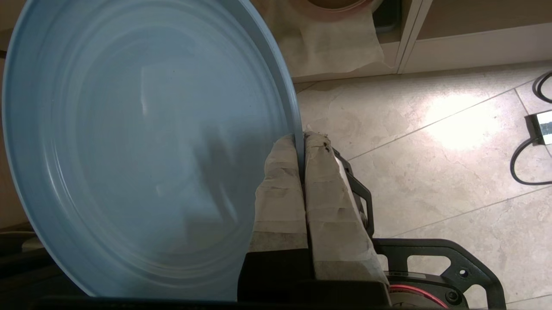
Prompt: what is distance of the spot at (230, 114) to the camera
Response: Approximately 160 mm.

Prompt: In this image, is the spot at (436, 50) over 2000 mm away from the camera?
Response: No.

Prompt: Which is closer: the spot at (358, 87), the spot at (30, 102)?
Response: The spot at (30, 102).

Prompt: Report the depth value at the spot at (213, 18).
Response: Approximately 139 mm.

Prompt: What is the distance between the spot at (230, 114) and the spot at (191, 84), measured point to point?
Response: Approximately 30 mm.

Prompt: distance camera the spot at (191, 84)
Response: Approximately 162 mm.

Prompt: I'd like the distance from the camera to the spot at (373, 175).
Response: Approximately 1054 mm.

Prompt: How far from the spot at (30, 102) is the spot at (213, 18)?
Response: Approximately 121 mm.

